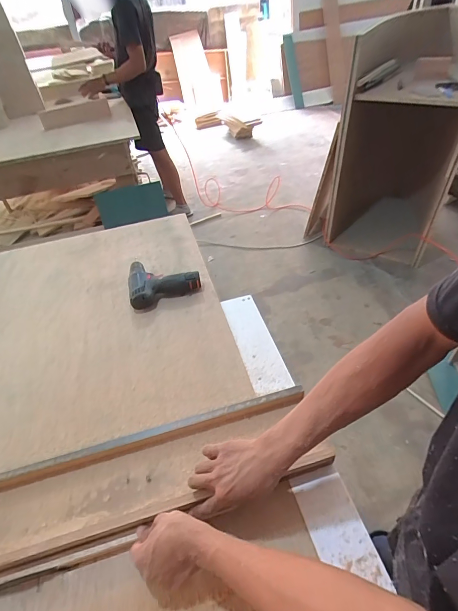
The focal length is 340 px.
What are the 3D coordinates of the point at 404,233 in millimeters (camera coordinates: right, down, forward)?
(1065, -437, 2080)

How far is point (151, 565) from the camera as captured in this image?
0.448m

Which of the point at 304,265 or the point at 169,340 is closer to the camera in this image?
the point at 169,340

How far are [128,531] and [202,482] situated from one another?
0.458ft

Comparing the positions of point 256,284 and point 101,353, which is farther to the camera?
point 256,284

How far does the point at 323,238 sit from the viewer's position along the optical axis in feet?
7.516

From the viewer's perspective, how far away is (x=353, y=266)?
6.852 ft

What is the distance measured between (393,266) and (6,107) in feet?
8.641

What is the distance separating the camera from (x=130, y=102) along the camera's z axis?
6.918ft

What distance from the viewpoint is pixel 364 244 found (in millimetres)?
2141

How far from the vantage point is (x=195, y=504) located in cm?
52.7

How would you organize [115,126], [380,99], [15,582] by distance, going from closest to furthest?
[15,582] → [380,99] → [115,126]

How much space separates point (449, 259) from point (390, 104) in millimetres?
935

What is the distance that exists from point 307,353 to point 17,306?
1255 millimetres

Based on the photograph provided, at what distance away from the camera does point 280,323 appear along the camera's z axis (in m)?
1.859

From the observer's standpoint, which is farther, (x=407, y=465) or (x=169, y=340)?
(x=407, y=465)

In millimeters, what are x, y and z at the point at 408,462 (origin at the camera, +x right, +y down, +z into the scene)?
(691, 602, 1318)

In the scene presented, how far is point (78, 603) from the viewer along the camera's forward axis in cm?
48.9

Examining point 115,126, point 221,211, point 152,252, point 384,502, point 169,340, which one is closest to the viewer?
point 169,340

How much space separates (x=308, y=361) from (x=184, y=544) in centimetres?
129.7

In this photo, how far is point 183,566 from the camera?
0.443m

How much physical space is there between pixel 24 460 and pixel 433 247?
2.273 m

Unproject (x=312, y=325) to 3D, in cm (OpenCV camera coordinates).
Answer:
(44.9, 10.9, 184.1)
